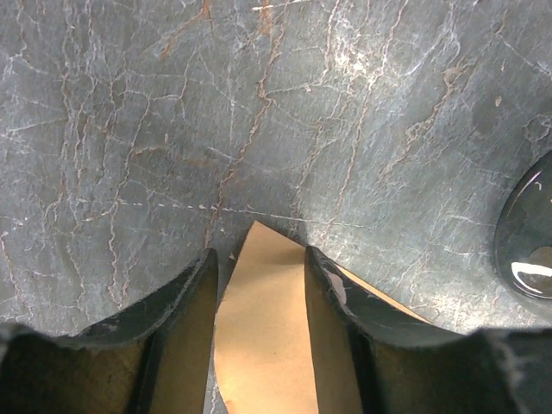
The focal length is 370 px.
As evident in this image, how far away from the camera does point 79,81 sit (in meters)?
0.122

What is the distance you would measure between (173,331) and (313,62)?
100mm

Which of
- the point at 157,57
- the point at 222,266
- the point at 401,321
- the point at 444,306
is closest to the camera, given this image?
the point at 401,321

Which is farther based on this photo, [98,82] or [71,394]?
[98,82]

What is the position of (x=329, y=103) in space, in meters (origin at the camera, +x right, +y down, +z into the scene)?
(0.019, -0.037, 0.135)

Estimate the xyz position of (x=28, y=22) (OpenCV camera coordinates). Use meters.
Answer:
(-0.077, -0.058, 0.114)

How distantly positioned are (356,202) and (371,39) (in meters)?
0.060

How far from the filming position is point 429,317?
17.8 cm

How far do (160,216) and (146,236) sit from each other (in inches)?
0.41

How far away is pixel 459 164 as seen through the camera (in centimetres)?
15.1

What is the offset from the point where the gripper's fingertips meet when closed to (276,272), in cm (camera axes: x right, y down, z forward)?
(0.7, 0.8, 0.5)

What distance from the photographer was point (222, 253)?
0.151 meters

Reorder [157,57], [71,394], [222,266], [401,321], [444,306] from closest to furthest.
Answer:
[71,394] < [401,321] < [157,57] < [222,266] < [444,306]

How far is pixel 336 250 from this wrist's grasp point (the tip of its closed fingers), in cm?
3.3

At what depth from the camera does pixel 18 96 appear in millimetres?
121

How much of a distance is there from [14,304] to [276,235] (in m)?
0.110

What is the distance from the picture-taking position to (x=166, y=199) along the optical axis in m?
0.140

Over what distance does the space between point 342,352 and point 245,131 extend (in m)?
0.087

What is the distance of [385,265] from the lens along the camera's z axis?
0.537ft

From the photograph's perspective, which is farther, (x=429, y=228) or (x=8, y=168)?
(x=429, y=228)

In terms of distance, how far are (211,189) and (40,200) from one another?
0.063 metres

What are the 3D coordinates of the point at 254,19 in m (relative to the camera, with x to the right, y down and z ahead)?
(-0.007, -0.062, 0.122)

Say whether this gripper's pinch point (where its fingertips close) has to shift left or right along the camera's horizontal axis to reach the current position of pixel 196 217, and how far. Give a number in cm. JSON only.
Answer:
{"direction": "left", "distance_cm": 2.5}

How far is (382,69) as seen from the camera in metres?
0.133

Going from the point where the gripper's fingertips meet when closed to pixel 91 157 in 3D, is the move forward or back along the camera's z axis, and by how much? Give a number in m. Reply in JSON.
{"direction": "back", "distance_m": 0.018}

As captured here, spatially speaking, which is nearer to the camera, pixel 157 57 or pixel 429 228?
pixel 157 57

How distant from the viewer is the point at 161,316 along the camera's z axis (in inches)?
3.12
